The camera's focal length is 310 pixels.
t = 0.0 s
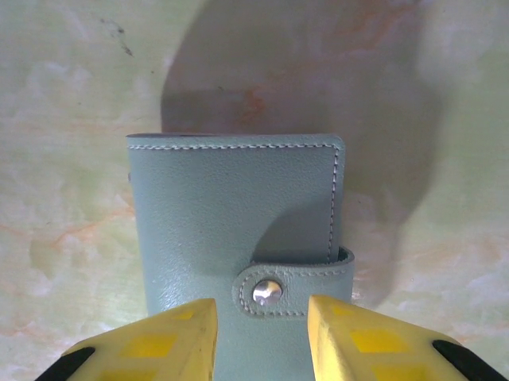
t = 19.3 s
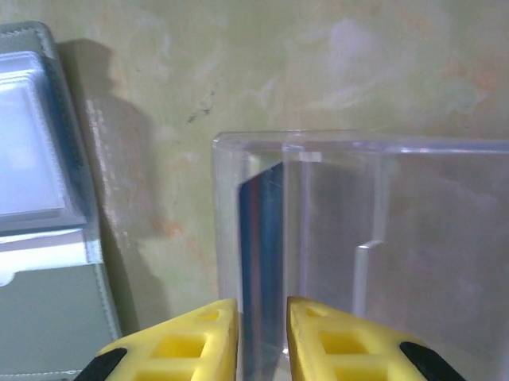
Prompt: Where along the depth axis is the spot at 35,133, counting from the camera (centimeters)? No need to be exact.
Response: approximately 12 centimeters

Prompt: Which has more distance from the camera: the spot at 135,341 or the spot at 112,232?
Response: the spot at 112,232

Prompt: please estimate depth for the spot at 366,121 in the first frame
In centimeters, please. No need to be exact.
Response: approximately 11 centimeters

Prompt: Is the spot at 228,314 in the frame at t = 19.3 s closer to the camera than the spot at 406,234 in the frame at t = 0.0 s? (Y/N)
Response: Y

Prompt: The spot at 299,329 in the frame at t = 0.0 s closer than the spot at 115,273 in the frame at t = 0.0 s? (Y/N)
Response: Y

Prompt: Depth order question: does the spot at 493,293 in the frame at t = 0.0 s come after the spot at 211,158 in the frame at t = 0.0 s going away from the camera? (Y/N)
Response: Y

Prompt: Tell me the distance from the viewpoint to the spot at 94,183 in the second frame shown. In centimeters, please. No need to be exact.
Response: approximately 14 centimeters

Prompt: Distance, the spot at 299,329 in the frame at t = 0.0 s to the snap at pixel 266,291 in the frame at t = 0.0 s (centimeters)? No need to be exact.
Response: approximately 2 centimeters

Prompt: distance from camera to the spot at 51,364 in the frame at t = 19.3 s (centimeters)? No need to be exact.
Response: approximately 15 centimeters

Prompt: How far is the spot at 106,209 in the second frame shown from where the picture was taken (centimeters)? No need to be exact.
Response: approximately 14 centimeters

